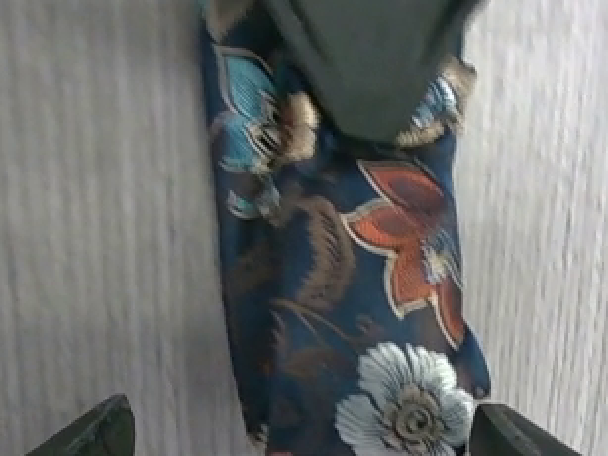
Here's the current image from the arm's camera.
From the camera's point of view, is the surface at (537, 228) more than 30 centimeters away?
no
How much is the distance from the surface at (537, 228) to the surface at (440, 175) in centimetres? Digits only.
3.6
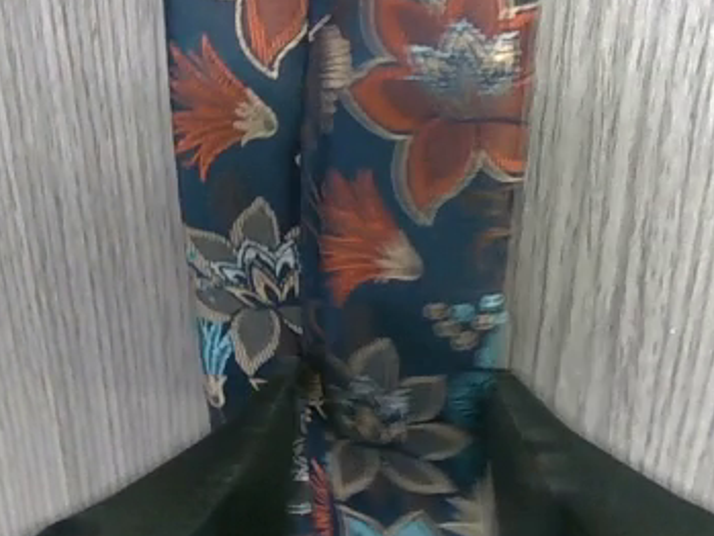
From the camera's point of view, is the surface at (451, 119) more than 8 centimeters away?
yes
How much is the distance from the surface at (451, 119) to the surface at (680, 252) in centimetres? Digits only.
5.0
